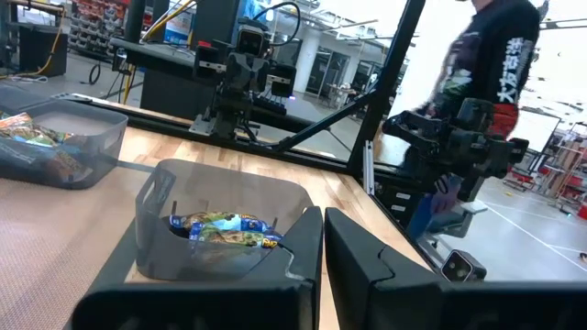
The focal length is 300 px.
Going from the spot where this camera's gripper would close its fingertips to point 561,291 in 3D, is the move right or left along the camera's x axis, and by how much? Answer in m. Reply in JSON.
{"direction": "right", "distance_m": 0.021}

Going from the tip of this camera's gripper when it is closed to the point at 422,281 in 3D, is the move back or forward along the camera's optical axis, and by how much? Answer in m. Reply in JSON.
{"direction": "back", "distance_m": 0.054}

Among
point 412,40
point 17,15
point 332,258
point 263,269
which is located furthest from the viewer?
point 17,15

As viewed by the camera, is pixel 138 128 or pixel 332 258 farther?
pixel 138 128

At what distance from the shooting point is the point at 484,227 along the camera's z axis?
3.08m

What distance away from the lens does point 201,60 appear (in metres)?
0.66

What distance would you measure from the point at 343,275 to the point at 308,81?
446.8 cm

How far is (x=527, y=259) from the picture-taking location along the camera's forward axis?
2.72 meters

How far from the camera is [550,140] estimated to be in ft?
13.99

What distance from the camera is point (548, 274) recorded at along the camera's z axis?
8.508ft

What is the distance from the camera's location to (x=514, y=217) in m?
3.59

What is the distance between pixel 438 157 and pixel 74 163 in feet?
2.70

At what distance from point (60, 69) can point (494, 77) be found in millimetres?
4184

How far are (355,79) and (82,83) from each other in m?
3.27

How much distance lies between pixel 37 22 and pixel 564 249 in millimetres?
6276

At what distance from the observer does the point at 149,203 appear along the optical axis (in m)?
0.34

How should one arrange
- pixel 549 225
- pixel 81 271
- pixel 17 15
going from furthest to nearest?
1. pixel 549 225
2. pixel 17 15
3. pixel 81 271

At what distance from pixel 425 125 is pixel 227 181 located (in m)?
0.62

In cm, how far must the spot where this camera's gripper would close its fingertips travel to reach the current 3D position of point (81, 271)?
32.3

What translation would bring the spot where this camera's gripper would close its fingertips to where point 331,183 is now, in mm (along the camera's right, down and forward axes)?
(75, 19, 606)

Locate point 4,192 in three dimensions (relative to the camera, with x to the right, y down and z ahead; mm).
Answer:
(-367, 30, 370)

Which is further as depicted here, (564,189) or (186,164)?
(564,189)

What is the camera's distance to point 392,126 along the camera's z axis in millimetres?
852

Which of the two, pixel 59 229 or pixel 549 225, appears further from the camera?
pixel 549 225

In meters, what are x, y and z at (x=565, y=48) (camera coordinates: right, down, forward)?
(3.536, -1.574, 3.863)

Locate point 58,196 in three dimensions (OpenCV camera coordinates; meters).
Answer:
(-0.320, 0.039, 0.395)

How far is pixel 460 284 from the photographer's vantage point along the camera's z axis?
3.6 centimetres
